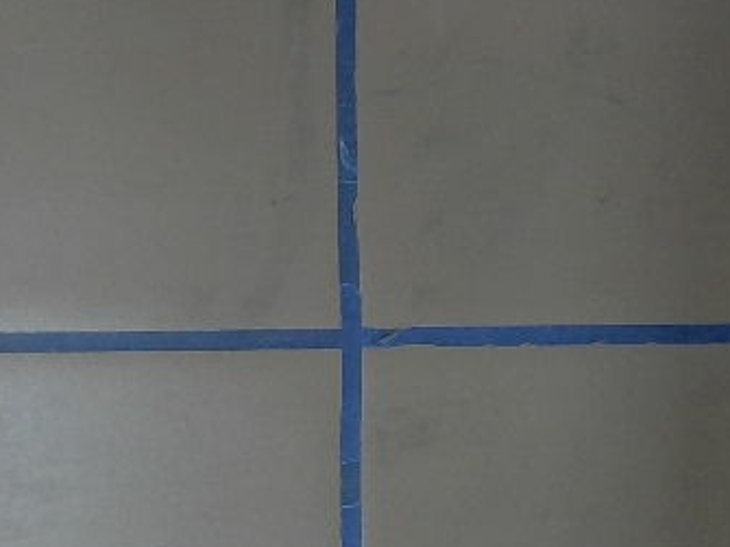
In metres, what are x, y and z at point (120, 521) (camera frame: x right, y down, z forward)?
(-0.123, 0.125, 0.504)

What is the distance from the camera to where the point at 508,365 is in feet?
1.651

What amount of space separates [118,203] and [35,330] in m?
0.075

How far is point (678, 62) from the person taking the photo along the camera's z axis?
493mm

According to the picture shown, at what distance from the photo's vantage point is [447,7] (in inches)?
19.21

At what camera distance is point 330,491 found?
1.659 feet

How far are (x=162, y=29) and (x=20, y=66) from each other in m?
0.071

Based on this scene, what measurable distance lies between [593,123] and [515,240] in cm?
6.9

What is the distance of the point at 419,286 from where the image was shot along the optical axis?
0.499 meters

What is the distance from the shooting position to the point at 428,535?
50.9 cm

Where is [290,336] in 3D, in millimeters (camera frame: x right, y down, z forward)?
(-37, 31, 499)

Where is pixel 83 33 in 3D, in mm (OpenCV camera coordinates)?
(-136, -116, 484)

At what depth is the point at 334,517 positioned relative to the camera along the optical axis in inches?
19.95

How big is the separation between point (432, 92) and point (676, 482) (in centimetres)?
23.0

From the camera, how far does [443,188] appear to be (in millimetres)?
495

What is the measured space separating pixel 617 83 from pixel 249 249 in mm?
197

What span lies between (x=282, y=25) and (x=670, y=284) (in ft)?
0.751

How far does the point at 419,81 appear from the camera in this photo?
1.609ft
